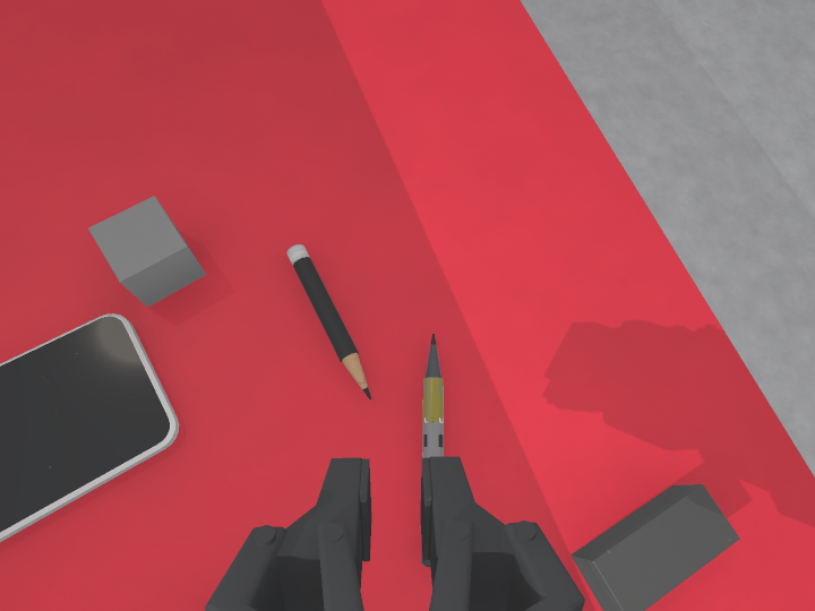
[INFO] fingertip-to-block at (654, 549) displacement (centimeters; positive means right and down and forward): [11.0, 8.0, 3.7]
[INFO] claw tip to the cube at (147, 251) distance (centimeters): 16.7
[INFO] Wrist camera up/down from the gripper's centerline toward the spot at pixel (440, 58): up
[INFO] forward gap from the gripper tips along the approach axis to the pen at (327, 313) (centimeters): 12.2
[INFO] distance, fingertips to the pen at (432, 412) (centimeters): 10.1
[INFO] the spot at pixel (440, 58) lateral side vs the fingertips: right
